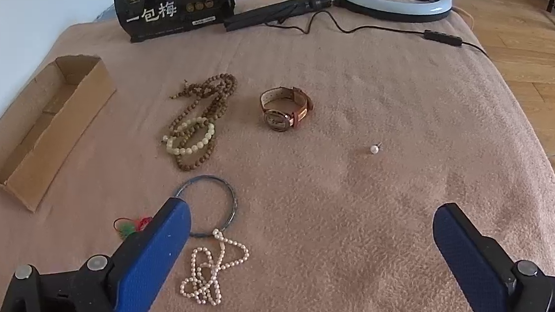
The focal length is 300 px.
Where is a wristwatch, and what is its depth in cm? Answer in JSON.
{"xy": [280, 121], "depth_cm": 34.3}
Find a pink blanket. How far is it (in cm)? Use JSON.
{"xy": [346, 309], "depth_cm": 20.5}
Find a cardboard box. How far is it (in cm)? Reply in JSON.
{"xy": [79, 93], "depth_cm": 33.6}
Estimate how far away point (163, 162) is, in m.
0.318
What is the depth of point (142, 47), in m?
0.519
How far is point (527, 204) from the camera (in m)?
0.251
